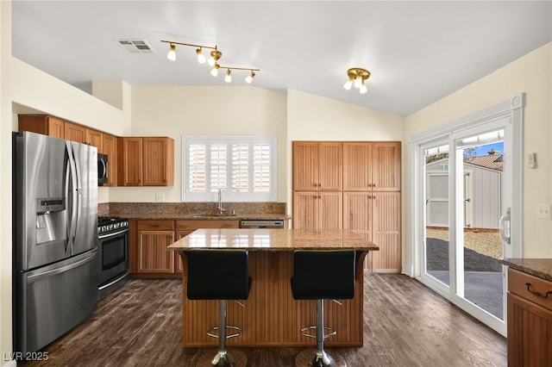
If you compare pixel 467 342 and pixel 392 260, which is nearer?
pixel 467 342

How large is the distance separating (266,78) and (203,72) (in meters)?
0.93

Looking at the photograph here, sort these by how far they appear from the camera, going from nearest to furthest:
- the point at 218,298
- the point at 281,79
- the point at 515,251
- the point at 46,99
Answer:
the point at 218,298, the point at 515,251, the point at 46,99, the point at 281,79

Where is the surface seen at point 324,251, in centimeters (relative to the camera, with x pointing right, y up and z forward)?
(33, -46, 194)

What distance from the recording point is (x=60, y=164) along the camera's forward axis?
8.16ft

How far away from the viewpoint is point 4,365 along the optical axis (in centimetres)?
200

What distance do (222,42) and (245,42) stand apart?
0.26m

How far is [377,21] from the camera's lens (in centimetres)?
233

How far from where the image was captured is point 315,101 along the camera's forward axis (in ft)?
14.9

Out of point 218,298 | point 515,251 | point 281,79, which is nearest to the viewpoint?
point 218,298

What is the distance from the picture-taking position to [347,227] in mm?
4414

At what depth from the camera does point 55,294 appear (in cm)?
242

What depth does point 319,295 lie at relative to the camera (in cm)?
195

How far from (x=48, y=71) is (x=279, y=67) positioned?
331cm

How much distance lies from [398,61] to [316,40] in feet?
2.85

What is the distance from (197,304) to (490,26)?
313cm

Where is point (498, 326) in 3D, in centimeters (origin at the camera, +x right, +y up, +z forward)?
(204, -131, 263)

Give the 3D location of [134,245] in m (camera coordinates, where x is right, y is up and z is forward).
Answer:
(-2.05, -0.90, 4.14)

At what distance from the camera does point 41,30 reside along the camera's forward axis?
10.2 ft

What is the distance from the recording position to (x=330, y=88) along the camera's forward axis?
4.10m

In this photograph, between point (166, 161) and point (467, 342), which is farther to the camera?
point (166, 161)

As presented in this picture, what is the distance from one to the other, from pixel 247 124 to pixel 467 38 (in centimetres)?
320

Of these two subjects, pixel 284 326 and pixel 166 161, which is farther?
pixel 166 161
